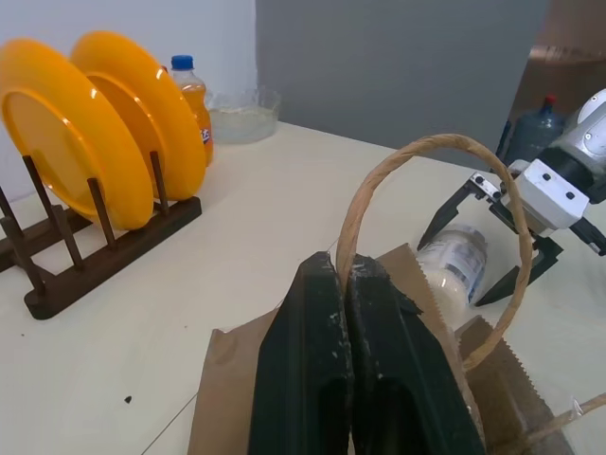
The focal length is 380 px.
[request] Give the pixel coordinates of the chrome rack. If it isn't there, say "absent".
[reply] absent
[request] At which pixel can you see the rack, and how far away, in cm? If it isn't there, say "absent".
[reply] (104, 252), 37.6 centimeters
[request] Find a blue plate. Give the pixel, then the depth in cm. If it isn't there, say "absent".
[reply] absent
